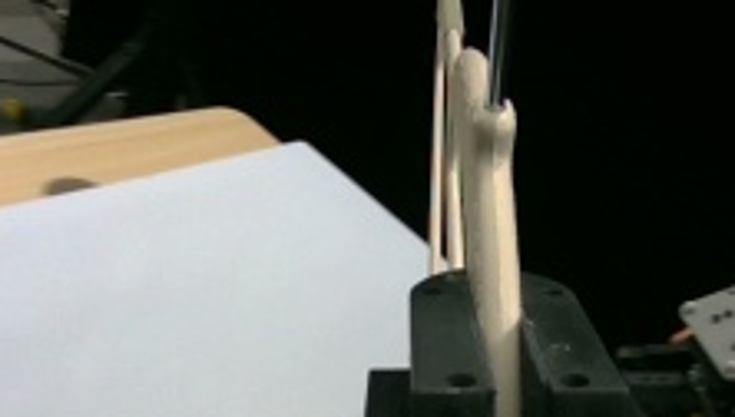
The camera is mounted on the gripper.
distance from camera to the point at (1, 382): 0.404 m
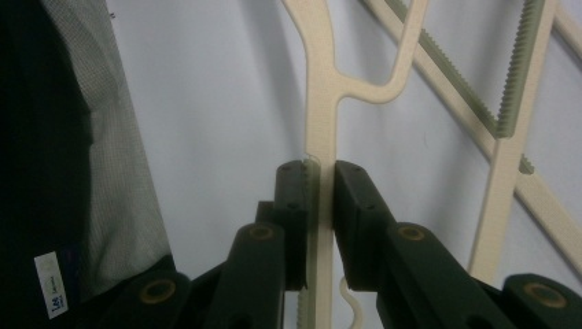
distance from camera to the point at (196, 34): 0.154 m
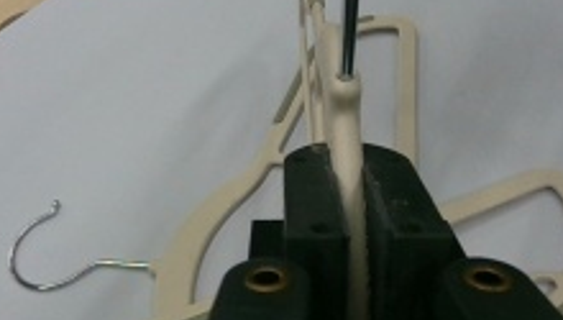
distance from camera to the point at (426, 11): 0.405 m
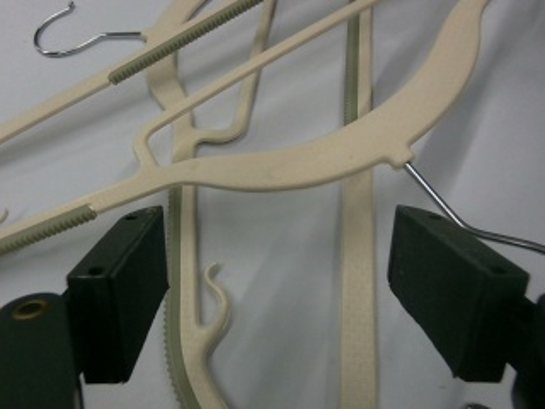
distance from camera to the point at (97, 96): 0.200 m
